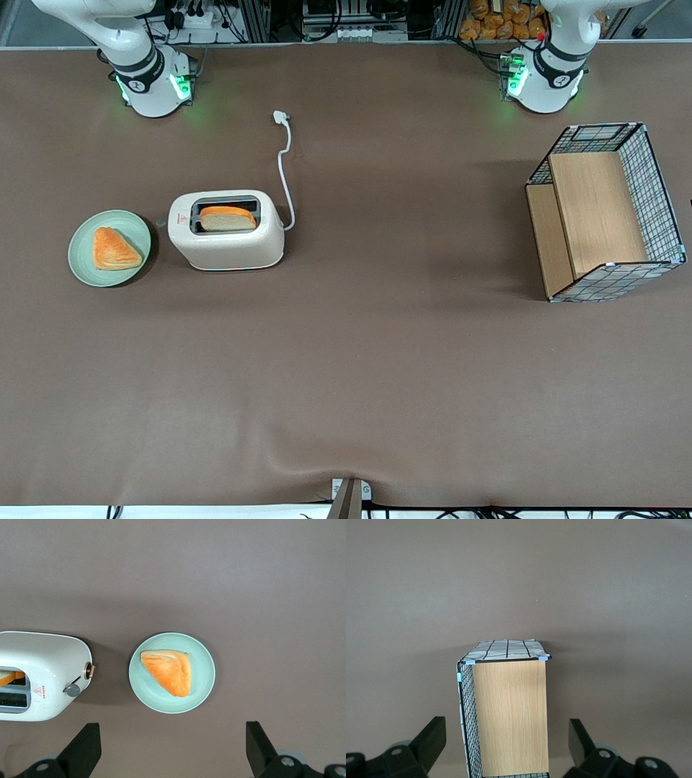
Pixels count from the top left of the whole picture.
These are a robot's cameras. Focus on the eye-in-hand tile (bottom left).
the cream-white toaster @ (38,666) from gripper fingertips: 37 cm
distance from camera to the green plate @ (200,673): 59 cm
the green plate @ (200,673) left/right of gripper: Right
